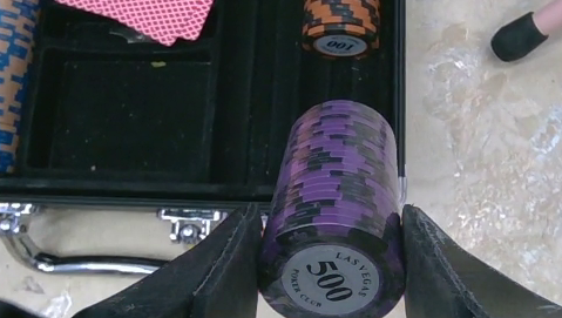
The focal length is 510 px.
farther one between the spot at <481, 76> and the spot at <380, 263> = spot at <481, 76>
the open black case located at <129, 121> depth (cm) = 29.5
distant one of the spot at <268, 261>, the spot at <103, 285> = spot at <103, 285>
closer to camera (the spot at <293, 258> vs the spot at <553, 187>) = spot at <293, 258>
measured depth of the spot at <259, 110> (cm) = 28.2
